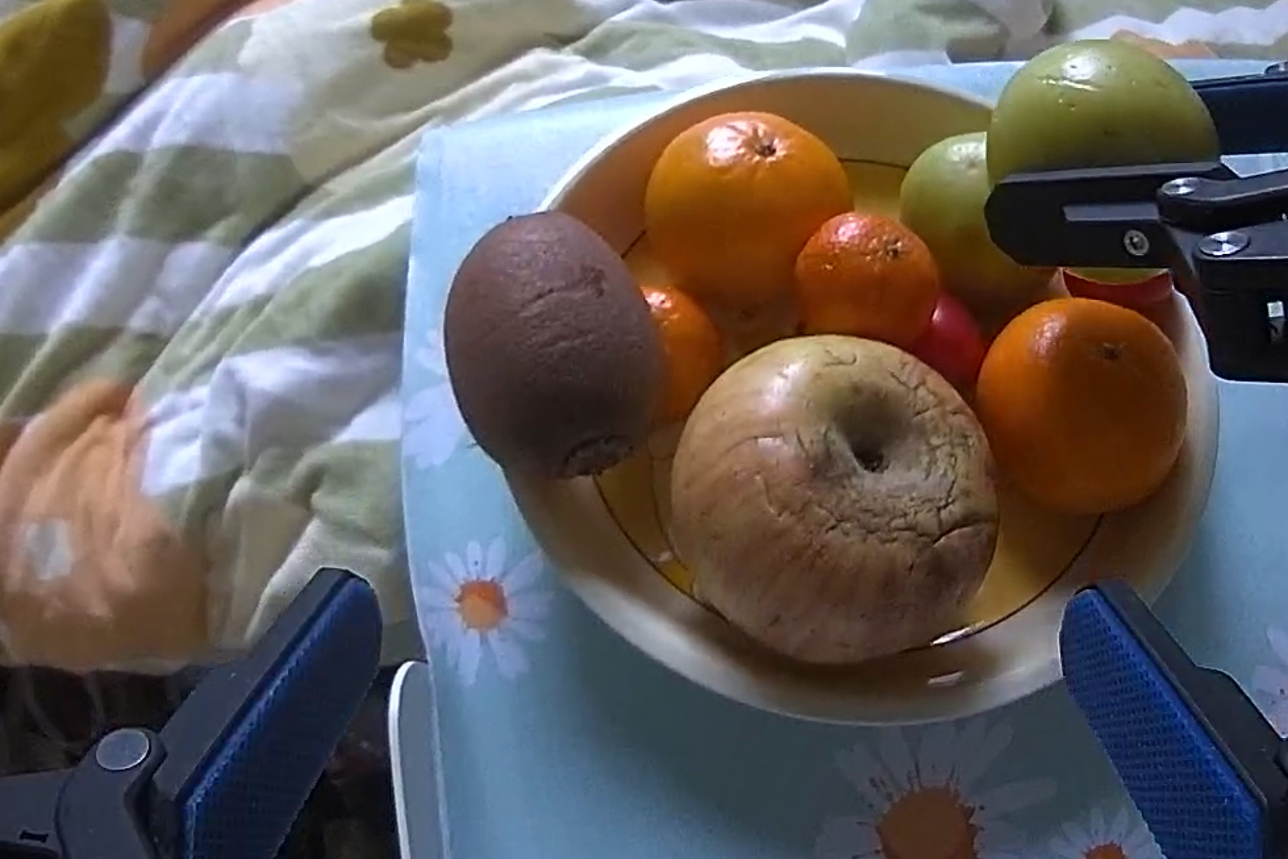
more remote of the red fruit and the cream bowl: The red fruit
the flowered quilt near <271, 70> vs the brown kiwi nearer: The brown kiwi
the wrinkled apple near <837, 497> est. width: 6.7 cm
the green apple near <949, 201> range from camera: 21.2 cm
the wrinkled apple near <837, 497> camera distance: 14.6 cm
